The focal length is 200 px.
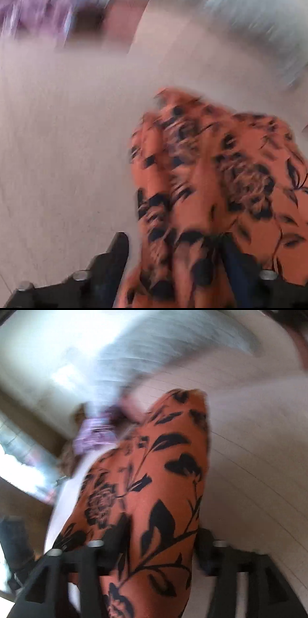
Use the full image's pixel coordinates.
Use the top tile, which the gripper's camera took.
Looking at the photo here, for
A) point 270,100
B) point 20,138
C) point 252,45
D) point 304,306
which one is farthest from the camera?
point 270,100

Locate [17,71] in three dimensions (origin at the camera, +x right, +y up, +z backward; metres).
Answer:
(-0.234, 0.150, -0.268)

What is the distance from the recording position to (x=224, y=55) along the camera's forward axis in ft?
1.391

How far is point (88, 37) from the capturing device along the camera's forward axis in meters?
0.423

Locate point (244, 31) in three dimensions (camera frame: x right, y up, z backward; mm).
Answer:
(188, 279, -356)

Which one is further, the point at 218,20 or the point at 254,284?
the point at 218,20

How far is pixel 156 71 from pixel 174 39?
0.092 metres

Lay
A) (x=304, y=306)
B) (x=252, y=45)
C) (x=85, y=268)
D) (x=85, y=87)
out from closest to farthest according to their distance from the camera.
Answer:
1. (x=304, y=306)
2. (x=85, y=268)
3. (x=85, y=87)
4. (x=252, y=45)

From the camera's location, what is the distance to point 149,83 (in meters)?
0.366

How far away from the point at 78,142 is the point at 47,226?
0.346 feet

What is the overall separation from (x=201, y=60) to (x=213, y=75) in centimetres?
4.9

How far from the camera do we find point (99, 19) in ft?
1.366

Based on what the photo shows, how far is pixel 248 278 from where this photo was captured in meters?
0.069

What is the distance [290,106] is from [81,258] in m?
0.626

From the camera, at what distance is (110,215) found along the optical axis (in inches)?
7.41

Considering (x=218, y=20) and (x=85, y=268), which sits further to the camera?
(x=218, y=20)

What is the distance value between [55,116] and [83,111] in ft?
0.132

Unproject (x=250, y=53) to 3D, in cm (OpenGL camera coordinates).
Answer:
(22.2, 25.3, -40.9)

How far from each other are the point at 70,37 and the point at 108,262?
0.487 m

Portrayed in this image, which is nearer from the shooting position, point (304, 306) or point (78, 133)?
point (304, 306)

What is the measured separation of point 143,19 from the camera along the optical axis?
38.4 centimetres

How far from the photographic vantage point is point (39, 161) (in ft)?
0.639

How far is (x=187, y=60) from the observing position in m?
0.442
